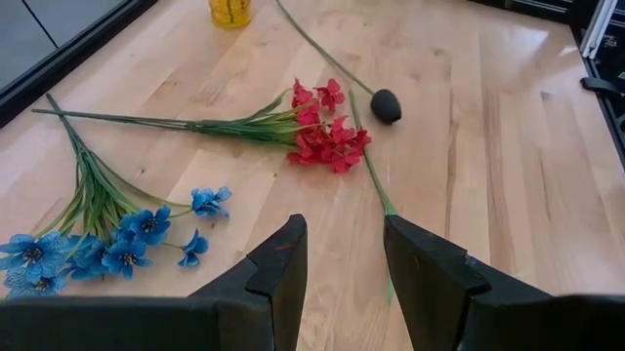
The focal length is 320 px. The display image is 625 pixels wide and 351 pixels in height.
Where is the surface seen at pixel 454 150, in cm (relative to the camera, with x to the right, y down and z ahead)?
(17.5, -3.5, 39.7)

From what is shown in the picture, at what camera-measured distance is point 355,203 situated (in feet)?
1.10

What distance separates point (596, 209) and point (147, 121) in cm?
53.6

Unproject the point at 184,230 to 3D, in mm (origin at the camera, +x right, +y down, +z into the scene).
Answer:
(-125, 50, 300)

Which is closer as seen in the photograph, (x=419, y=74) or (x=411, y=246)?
(x=411, y=246)

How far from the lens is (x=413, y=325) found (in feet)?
0.27

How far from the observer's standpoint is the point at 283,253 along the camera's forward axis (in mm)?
75

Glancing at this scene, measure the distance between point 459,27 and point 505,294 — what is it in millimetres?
639

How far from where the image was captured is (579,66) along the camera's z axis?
54.5cm

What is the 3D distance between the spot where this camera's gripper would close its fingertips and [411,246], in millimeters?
32

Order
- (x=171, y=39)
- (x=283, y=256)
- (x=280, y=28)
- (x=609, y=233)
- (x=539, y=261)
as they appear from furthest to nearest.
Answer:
(x=280, y=28) → (x=171, y=39) → (x=609, y=233) → (x=539, y=261) → (x=283, y=256)

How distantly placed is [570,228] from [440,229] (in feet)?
0.50

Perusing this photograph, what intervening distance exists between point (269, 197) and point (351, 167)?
0.10 m

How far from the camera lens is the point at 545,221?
350 millimetres

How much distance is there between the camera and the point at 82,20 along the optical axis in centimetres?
190.8

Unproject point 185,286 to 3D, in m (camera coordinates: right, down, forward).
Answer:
(-0.112, 0.093, 0.272)

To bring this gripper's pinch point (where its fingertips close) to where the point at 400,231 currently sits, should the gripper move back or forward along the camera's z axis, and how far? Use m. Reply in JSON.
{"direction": "back", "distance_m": 0.021}

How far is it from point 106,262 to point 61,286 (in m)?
0.03

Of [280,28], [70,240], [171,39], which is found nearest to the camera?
[70,240]

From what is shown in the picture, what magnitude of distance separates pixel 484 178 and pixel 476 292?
362 mm

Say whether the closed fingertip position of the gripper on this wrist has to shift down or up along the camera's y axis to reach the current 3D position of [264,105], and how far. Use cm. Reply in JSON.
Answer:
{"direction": "up", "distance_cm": 11.2}

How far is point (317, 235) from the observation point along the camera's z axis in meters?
0.31

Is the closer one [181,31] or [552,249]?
[552,249]

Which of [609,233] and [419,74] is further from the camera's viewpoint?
[419,74]

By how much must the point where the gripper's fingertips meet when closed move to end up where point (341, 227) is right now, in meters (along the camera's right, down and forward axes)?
(0.016, 0.031, 0.209)

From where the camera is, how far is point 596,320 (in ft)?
0.11

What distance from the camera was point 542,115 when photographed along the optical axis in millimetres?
456
